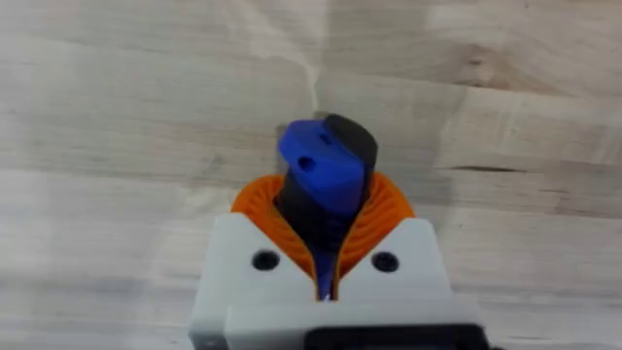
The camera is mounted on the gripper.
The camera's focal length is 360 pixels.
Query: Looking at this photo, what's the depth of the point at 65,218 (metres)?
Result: Maybe 0.266 metres.
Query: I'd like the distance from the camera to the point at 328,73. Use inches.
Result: I'd say 9.1 inches.
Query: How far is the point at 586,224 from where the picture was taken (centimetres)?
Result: Its depth is about 29.3 centimetres.
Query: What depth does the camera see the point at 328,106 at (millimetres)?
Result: Somewhere near 240 millimetres.
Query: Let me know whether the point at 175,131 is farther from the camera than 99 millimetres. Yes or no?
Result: yes
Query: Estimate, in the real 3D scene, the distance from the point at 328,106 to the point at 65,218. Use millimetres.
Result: My estimate is 213 millimetres.
